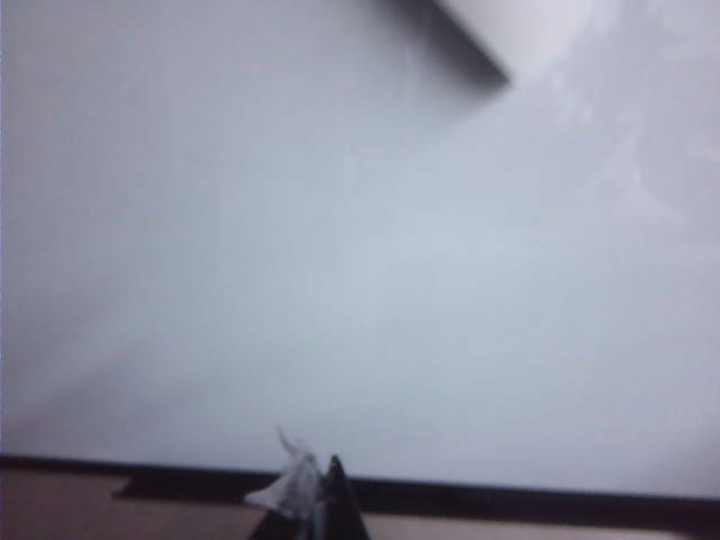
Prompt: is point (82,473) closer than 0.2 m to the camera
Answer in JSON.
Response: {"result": false}

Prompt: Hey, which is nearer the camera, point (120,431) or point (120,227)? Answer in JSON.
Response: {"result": "point (120,227)"}

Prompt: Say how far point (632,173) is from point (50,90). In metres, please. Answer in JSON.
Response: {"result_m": 0.401}

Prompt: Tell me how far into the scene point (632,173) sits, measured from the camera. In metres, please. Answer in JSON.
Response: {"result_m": 0.357}

